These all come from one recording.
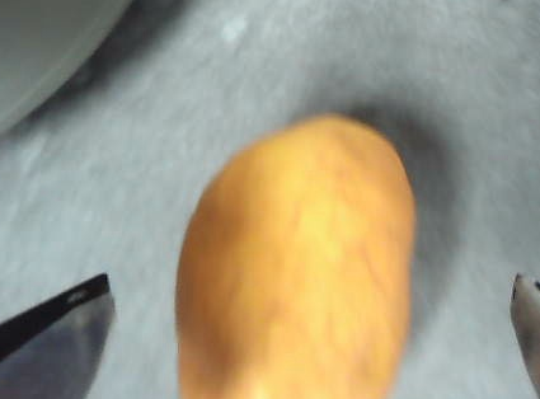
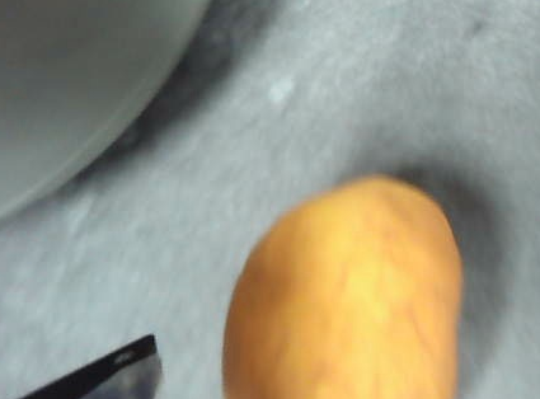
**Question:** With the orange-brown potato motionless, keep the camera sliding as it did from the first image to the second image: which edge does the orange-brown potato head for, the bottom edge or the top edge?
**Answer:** the bottom edge

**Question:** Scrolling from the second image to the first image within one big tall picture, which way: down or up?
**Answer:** down

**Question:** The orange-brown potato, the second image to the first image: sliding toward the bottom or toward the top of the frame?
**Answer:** toward the top

